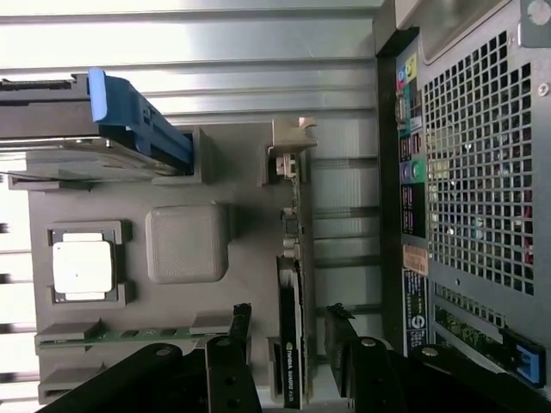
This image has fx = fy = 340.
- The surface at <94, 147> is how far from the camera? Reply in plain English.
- The depth is 12.0cm.
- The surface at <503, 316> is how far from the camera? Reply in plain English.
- The depth is 15.2cm.
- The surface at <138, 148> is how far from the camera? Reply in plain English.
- The depth is 13.4cm.
